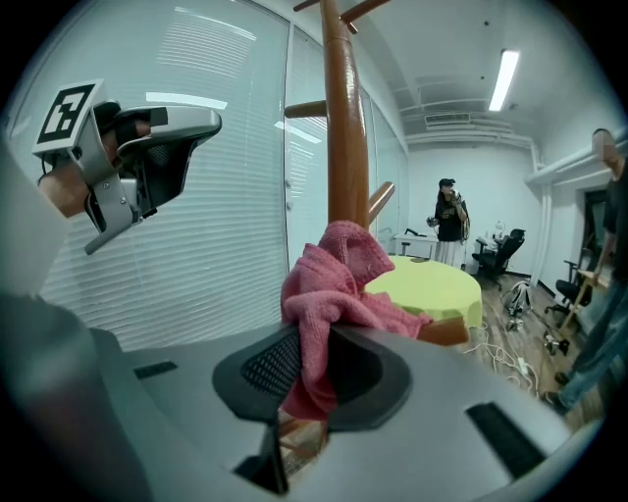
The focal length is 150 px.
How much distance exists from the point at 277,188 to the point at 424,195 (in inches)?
122.45

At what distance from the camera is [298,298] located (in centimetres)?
9.2

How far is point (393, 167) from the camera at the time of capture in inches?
66.48

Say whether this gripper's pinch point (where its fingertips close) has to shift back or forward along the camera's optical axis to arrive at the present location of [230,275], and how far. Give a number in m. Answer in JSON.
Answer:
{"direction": "forward", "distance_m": 0.377}

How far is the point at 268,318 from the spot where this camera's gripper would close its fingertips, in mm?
622

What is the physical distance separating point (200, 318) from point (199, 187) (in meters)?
0.429

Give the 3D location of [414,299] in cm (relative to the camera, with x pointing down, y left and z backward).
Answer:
(18.6, -38.0, -48.2)

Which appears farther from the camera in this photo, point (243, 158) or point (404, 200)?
point (404, 200)

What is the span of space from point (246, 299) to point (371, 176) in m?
1.323

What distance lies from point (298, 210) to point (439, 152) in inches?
129.65

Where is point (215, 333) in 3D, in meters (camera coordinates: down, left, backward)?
(0.311, 0.366, -0.448)

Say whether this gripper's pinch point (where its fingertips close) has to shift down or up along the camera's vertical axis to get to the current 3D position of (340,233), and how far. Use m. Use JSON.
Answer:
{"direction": "up", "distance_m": 0.065}

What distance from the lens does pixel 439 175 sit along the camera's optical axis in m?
2.149

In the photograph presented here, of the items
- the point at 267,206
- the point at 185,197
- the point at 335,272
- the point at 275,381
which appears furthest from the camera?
the point at 267,206

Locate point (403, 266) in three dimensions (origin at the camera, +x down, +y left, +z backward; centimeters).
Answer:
(10.2, -57.7, -86.5)

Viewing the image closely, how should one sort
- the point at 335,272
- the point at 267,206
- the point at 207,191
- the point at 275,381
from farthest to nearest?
the point at 267,206, the point at 207,191, the point at 335,272, the point at 275,381

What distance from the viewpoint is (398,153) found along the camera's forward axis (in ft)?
6.195

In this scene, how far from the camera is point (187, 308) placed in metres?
0.376

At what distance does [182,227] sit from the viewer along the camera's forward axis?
352 millimetres

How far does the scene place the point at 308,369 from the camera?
79 mm

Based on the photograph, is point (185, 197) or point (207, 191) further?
point (207, 191)

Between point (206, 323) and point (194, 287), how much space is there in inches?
5.50

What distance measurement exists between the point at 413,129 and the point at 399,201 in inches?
62.87

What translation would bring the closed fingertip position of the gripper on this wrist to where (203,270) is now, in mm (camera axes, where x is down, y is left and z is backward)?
(11, 350, -307)

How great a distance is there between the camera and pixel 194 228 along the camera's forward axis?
1.250 ft

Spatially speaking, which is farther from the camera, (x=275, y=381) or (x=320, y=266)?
(x=320, y=266)

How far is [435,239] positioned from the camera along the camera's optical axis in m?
1.512
